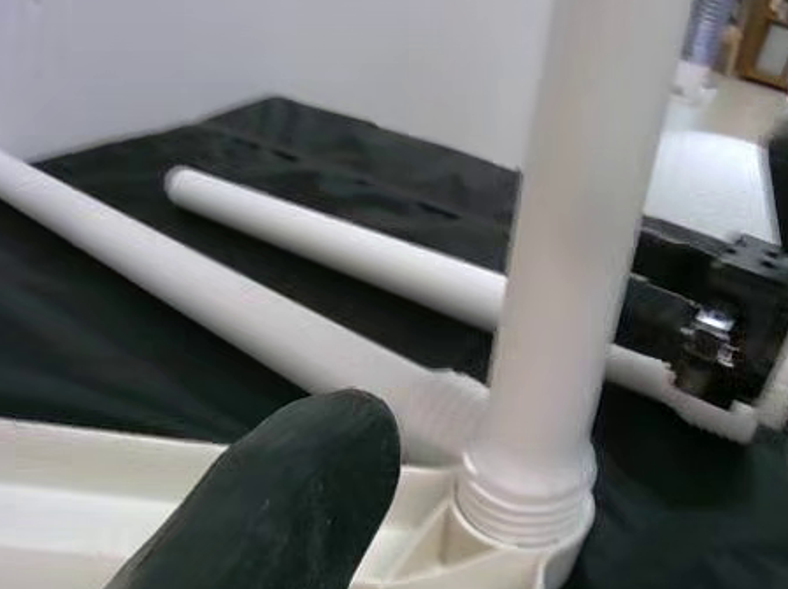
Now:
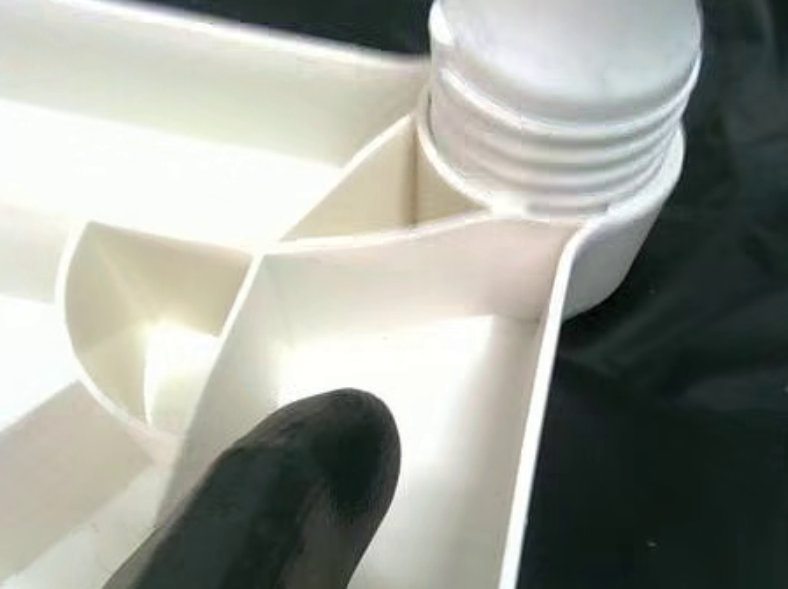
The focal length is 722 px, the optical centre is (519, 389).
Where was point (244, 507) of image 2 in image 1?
on the gripper
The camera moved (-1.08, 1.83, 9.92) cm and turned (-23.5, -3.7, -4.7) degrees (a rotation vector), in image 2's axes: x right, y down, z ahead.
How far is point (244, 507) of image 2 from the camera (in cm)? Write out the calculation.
Same point in image 1: it moves with the camera, so can't triangulate
Estimated depth ≈ 6.6 cm
